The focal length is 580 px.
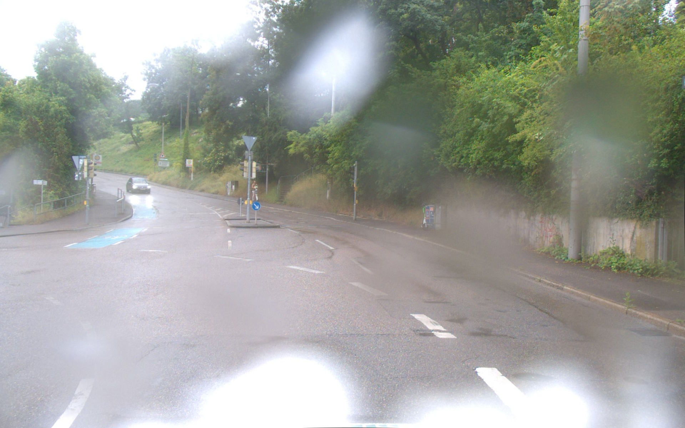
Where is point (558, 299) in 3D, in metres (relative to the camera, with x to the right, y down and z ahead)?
(3.65, 1.47, 9.98)

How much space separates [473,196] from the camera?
23.4m

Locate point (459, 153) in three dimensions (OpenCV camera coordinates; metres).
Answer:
(4.03, -1.95, 20.86)

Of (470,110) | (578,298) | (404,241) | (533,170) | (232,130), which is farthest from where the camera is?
(232,130)

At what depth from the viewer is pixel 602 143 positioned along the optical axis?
1262 cm

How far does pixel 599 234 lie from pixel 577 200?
1052 mm

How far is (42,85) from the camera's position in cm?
3629

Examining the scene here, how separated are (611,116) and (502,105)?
20.6 feet

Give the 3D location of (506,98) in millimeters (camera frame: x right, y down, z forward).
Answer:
(5101, -3453, 18624)

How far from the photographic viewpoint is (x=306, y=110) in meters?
52.8

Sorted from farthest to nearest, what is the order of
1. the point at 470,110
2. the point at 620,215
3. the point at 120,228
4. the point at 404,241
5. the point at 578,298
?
the point at 120,228
the point at 404,241
the point at 470,110
the point at 620,215
the point at 578,298

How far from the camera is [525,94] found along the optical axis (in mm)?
18938

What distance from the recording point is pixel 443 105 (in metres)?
23.8

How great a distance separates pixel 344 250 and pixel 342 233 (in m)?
7.06

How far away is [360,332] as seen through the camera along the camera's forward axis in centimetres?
720

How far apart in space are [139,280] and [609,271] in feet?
33.1

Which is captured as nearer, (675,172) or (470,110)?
(675,172)

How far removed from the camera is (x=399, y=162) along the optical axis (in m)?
30.4

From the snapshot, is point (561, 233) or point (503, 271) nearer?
point (503, 271)

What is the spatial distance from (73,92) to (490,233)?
26868 mm

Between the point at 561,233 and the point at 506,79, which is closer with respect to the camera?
the point at 561,233

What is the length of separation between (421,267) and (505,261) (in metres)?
2.28

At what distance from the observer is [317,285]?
10.7 meters
